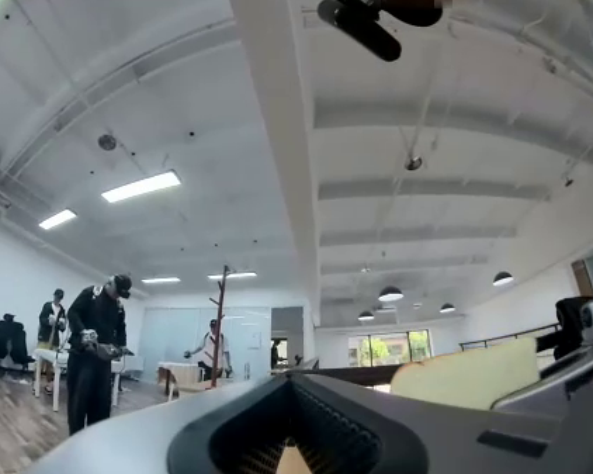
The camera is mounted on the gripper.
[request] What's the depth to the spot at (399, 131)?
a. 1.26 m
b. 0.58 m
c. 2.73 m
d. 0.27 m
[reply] c.
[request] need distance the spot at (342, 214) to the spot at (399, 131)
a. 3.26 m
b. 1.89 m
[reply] b.
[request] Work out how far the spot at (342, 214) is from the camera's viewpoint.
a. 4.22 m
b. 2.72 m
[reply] a.
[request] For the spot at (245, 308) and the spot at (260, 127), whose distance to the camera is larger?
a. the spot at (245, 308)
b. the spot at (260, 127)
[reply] a.
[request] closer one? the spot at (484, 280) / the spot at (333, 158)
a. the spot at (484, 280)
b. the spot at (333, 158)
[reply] b.
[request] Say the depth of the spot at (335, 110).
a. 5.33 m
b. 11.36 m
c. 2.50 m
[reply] c.
